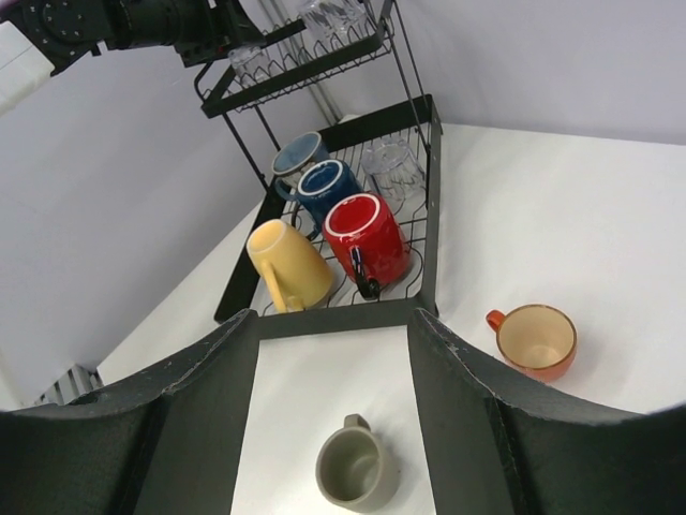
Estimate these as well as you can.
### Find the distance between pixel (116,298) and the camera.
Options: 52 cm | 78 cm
78 cm

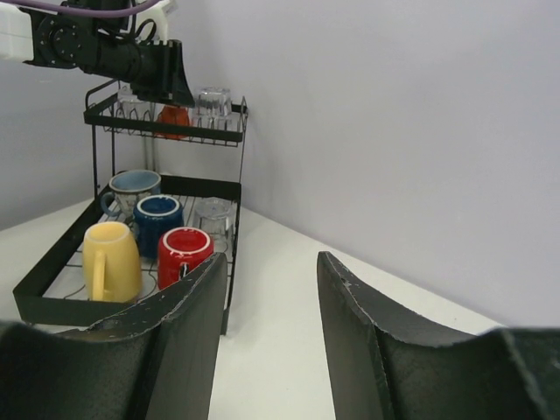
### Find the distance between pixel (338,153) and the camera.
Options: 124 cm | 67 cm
67 cm

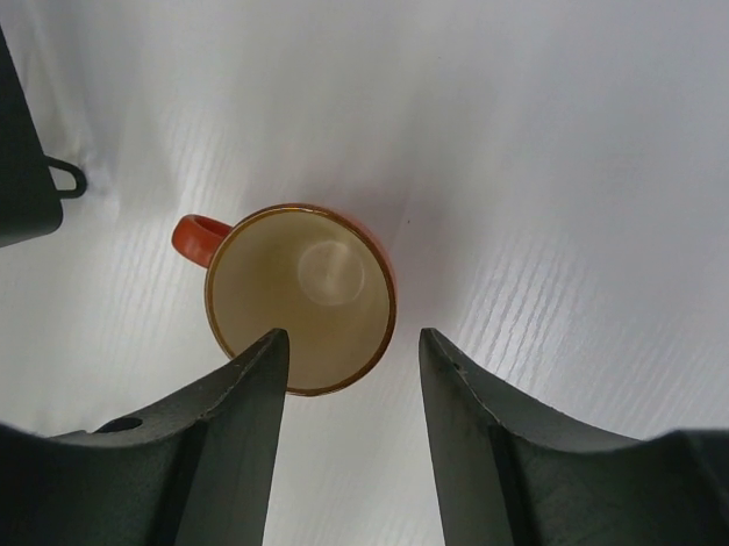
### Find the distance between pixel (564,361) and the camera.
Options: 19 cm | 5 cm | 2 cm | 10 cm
19 cm

